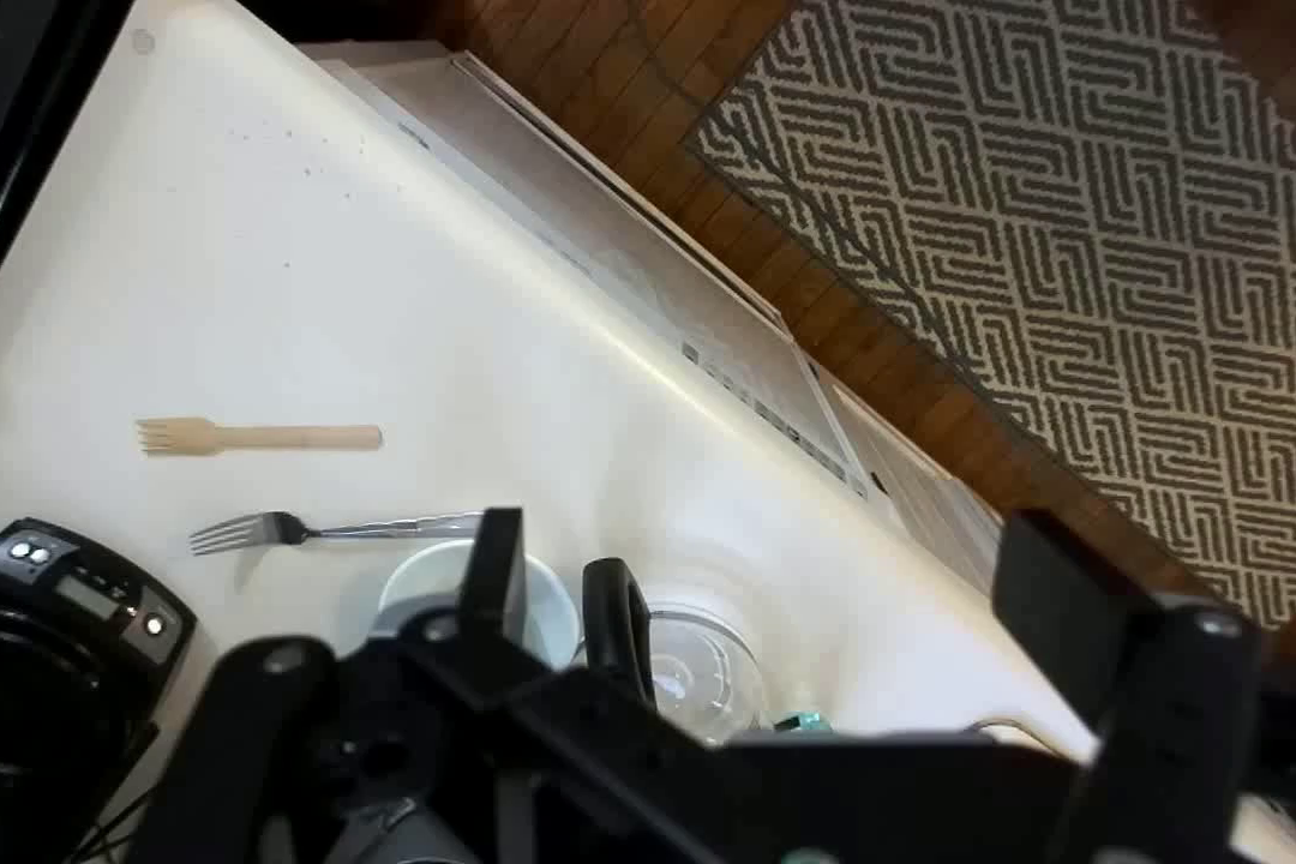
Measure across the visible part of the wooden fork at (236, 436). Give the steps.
True size ≈ 16.0 cm
Opposite edges: (141, 436), (382, 436)
Apparent size = 382 − 141 = 241 px
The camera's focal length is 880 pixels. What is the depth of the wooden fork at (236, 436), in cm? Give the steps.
Distance = focal length × true size ÷ apparent size = 880 × 16.0 ÷ 241 = 58.4 cm
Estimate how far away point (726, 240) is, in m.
1.396
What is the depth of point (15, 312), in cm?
54.7
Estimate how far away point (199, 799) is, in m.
0.086
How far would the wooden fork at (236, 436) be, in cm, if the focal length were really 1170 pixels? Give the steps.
Distance = focal length × true size ÷ apparent size = 1170 × 16.0 ÷ 241 = 77.7 cm
